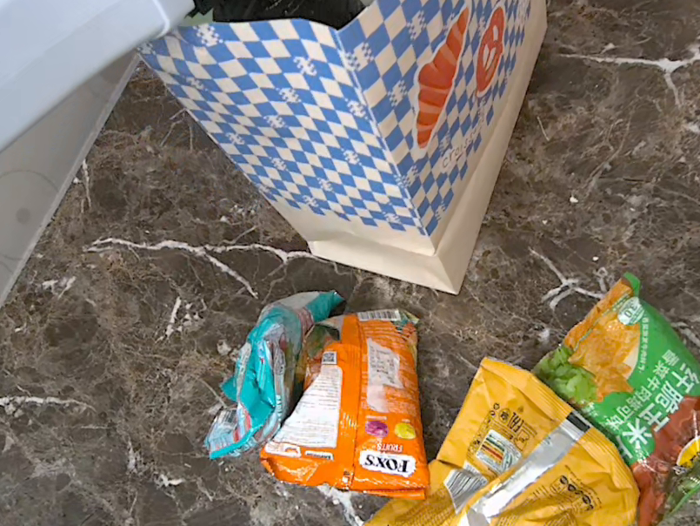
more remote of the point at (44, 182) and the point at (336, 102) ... The point at (44, 182).
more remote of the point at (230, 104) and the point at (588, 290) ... The point at (588, 290).
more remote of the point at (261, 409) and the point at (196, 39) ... The point at (261, 409).
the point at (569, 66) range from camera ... 0.566 metres.
